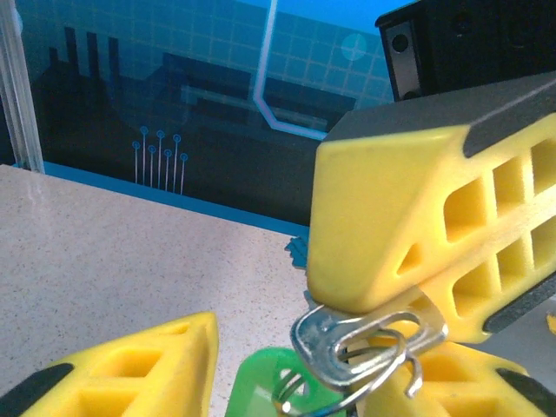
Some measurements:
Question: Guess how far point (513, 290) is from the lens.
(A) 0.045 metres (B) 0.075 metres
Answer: (B) 0.075 metres

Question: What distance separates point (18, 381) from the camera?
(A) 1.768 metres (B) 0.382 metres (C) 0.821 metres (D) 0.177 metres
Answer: (B) 0.382 metres

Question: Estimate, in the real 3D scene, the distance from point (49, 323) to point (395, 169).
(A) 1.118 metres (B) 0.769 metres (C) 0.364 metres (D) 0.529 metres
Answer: (D) 0.529 metres

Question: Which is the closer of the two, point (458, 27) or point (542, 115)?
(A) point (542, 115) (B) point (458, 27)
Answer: (A) point (542, 115)

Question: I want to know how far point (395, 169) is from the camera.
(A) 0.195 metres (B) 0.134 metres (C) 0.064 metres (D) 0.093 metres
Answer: (C) 0.064 metres

